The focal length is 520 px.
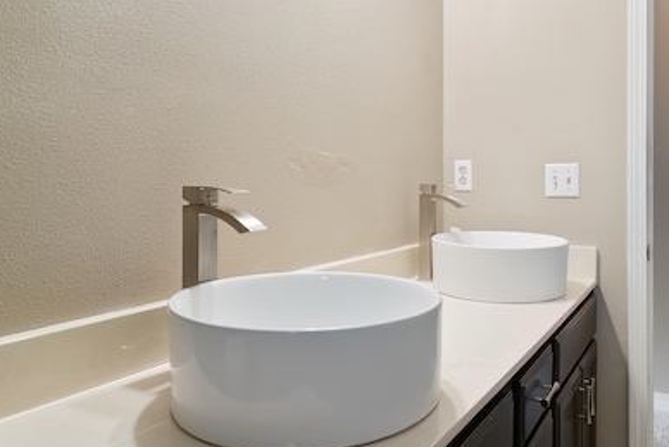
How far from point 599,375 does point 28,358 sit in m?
1.51

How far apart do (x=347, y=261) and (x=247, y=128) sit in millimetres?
439

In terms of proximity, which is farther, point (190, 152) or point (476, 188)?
point (476, 188)

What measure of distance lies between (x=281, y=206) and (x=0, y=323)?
54cm

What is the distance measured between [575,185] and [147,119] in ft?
4.10

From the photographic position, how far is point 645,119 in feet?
4.64

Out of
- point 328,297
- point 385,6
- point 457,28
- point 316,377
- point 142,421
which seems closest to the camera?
point 316,377

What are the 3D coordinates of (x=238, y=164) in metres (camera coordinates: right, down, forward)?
(-0.19, -0.12, 1.09)

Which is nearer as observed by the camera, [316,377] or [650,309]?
[316,377]

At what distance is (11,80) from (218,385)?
50 centimetres

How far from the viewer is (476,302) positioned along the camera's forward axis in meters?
1.30

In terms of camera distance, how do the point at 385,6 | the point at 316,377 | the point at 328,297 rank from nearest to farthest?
the point at 316,377 → the point at 328,297 → the point at 385,6

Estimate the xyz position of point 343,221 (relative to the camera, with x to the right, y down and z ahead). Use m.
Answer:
(0.03, -0.01, 1.36)

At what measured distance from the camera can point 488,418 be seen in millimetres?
787

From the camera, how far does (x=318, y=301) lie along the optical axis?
3.19 feet

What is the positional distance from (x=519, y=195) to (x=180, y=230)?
3.73ft

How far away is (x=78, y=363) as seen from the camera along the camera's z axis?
0.84 meters

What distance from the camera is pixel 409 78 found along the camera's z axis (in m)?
1.61

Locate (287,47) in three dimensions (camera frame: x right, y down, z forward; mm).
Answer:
(-102, -400, 1181)

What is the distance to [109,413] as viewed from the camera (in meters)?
0.78

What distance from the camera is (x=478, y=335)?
1026mm

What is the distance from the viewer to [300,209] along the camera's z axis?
1231mm
